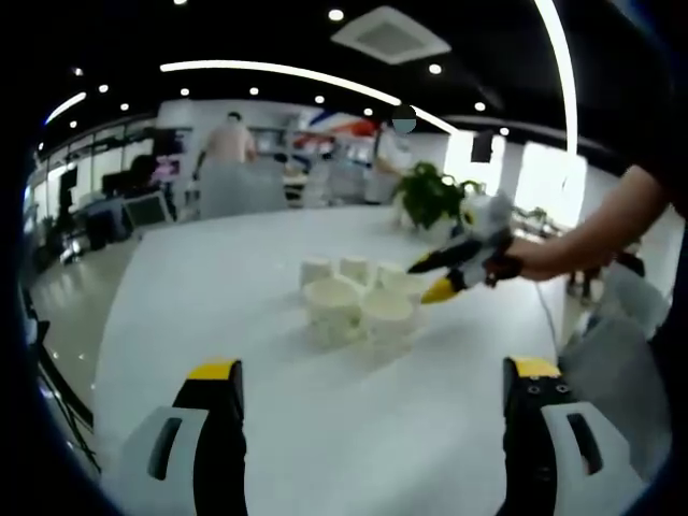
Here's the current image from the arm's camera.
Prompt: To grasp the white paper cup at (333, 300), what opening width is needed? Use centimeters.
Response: 7.1

